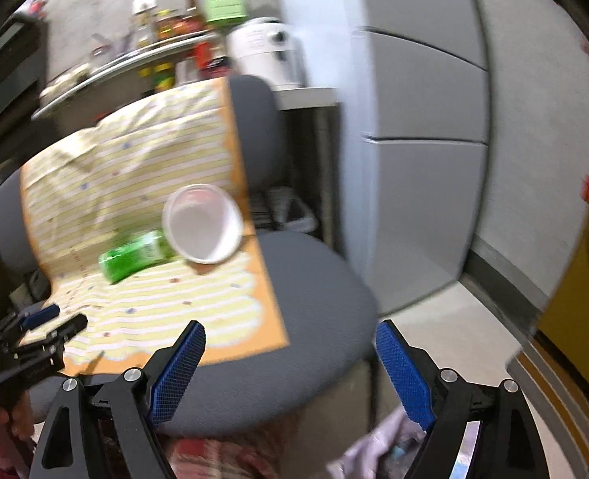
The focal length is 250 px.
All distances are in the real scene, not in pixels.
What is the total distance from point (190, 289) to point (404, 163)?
54.1cm

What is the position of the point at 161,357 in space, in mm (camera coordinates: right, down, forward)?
(-49, 42, 74)

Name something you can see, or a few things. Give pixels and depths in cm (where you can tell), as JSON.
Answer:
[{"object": "chair", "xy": [319, 306], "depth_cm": 29.6}, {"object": "bag-lined trash bin", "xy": [371, 466]}]

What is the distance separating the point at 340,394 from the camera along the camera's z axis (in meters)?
0.598

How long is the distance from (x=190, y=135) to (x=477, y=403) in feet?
1.750

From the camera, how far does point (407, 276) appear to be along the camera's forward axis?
2.478ft

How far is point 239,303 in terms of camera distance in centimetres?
32.1

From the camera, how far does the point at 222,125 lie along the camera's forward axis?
1.452 ft

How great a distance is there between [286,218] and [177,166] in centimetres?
39.8

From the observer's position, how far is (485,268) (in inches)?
31.71

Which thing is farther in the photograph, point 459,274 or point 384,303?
point 459,274

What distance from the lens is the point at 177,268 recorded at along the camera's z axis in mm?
427

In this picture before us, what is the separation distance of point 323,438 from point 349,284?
0.485m

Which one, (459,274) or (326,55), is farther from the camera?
(459,274)

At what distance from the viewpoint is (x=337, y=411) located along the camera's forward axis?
55.3cm

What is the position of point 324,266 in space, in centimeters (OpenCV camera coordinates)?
(4.5, 3.9, 36.5)

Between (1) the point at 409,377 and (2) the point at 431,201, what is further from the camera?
(2) the point at 431,201

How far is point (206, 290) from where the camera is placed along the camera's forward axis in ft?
1.172
